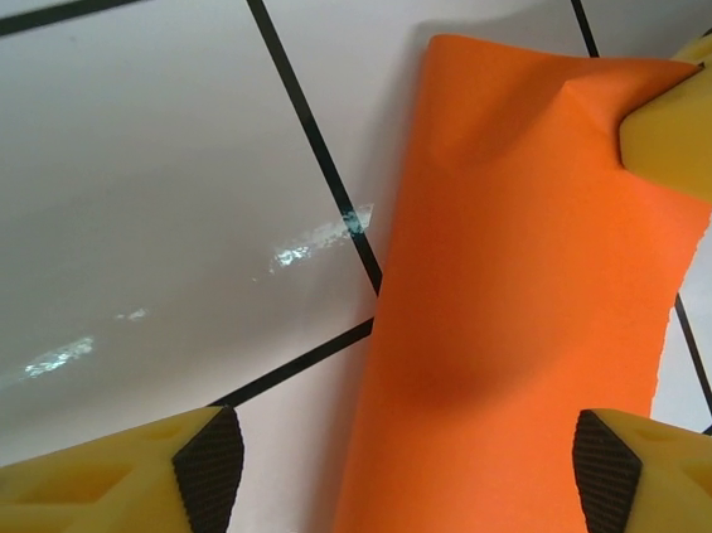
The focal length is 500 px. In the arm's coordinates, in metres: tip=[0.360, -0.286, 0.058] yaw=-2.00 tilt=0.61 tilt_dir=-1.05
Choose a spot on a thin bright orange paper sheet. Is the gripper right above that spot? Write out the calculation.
Thin bright orange paper sheet: pixel (538, 260)
Spot straight below the gripper: (342, 376)
Gap right in the image ≈ 0.047 m
Gap up in the image ≈ 0.032 m
Image right, in the arm's axes = (cos(yaw), sin(yaw)) = (cos(-2.00), sin(-2.00)) = (-0.416, -0.909)
Image up, in the arm's axes = (-sin(yaw), cos(yaw)) = (0.909, -0.416)
Move = gap right * image right + gap up * image up = 0.047 * (-0.416, -0.909) + 0.032 * (0.909, -0.416) = (0.010, -0.056) m
New position = tip + move = (0.360, -0.286) + (0.010, -0.056) = (0.370, -0.342) m
Length of the move = sqrt(0.010^2 + (-0.056)^2) = 0.057 m
Lined up (within 0.02 m)? 0.057 >= 0.02, so no
